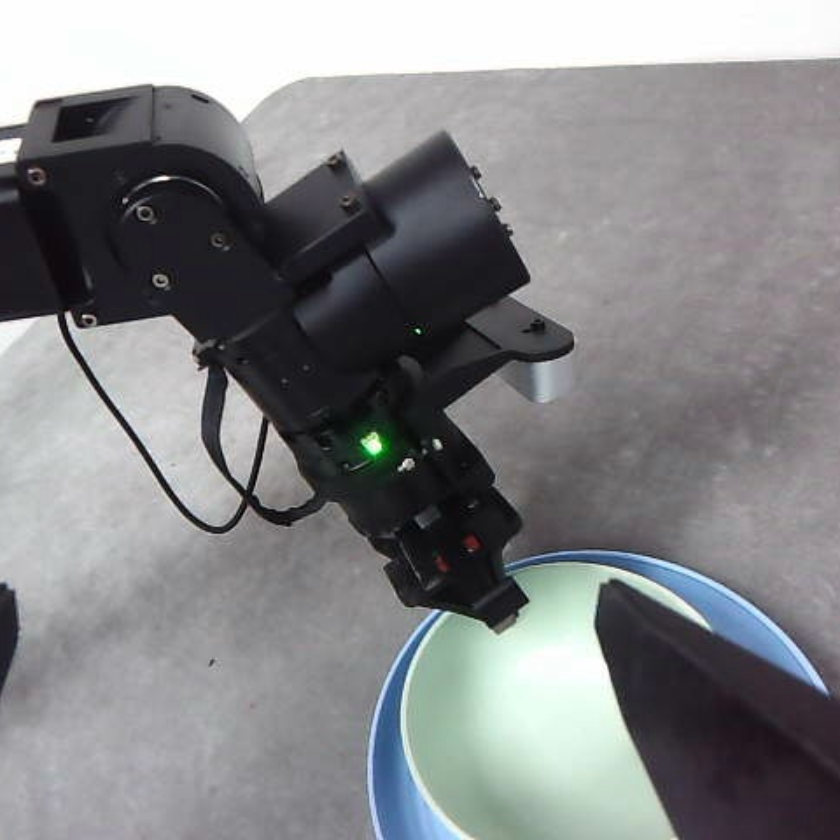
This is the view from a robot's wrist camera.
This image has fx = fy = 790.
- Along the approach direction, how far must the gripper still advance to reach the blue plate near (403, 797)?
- Estimated 17.8 cm.
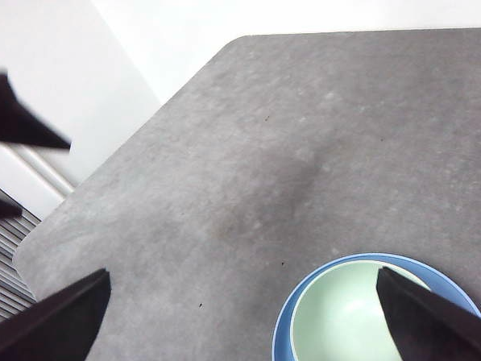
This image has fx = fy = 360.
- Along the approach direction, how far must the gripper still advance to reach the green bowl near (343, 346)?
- Estimated 18.8 cm.
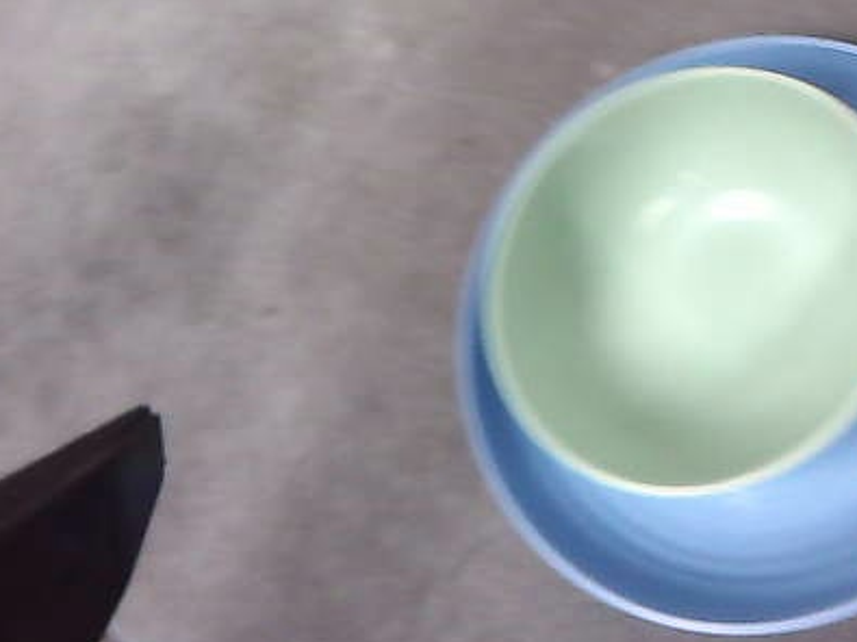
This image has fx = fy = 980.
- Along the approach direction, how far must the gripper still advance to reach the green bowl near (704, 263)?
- Estimated 22.7 cm.
